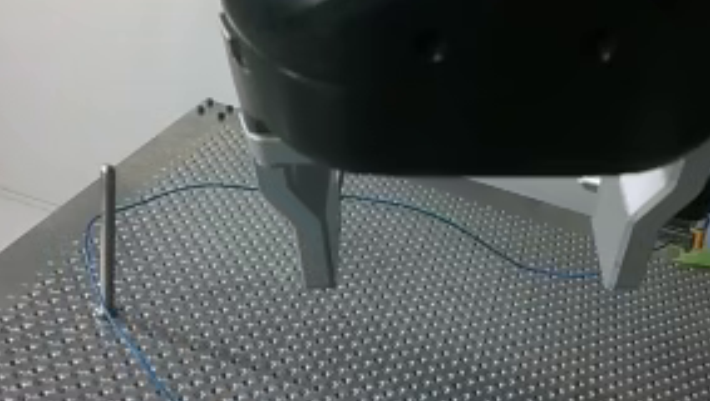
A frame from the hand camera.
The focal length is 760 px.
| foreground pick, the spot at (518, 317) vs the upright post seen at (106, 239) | the upright post seen at (106, 239) |
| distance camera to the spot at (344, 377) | 0.70 meters |
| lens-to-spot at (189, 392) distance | 0.66 meters |
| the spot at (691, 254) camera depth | 1.02 meters |
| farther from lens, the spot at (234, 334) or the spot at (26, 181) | the spot at (26, 181) |
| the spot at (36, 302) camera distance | 0.72 meters |
